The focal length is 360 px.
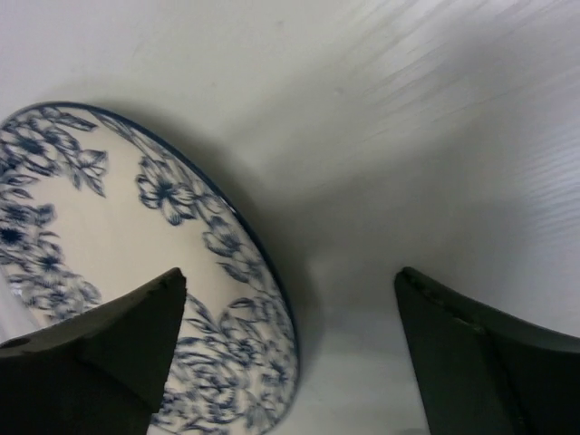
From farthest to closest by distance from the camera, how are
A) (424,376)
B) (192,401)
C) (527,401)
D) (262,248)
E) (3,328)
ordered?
(3,328) > (192,401) > (262,248) > (424,376) > (527,401)

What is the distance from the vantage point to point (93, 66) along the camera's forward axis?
6.48 inches

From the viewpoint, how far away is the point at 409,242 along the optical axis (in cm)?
13.8

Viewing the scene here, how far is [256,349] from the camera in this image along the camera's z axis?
0.607 feet

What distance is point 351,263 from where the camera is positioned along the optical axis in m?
0.153

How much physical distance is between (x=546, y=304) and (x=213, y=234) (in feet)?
0.448

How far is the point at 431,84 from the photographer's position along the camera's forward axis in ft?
0.372

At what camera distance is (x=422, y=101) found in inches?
4.58

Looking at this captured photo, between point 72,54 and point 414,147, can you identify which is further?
point 72,54

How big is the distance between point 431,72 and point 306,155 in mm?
53

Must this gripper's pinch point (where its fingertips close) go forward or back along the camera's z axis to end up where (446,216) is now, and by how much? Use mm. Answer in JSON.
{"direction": "back", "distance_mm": 20}

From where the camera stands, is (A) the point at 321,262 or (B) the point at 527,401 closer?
(B) the point at 527,401

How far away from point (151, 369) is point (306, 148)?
0.309ft

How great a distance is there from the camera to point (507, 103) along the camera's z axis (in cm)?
10.7

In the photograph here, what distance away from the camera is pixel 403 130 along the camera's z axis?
12.2 cm

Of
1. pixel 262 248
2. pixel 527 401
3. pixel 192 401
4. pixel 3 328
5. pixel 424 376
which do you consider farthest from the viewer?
pixel 3 328

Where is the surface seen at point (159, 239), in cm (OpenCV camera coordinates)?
(-7.1, 1.0, 18.6)

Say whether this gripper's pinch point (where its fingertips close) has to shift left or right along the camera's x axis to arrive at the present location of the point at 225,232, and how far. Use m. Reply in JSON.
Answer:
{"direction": "left", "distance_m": 0.029}

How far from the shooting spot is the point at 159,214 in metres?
0.177

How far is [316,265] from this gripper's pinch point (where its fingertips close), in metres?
0.017

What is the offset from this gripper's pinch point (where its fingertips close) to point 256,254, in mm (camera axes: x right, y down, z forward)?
(-14, -9, 3)

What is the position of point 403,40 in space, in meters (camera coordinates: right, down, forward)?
(0.034, -0.057, 0.111)

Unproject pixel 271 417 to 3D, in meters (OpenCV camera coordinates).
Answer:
(-0.012, 0.105, 0.188)

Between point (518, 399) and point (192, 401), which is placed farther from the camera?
point (192, 401)

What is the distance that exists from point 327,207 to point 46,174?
15.9 centimetres

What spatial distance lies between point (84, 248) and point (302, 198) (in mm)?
151

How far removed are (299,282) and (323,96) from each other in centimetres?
8.4
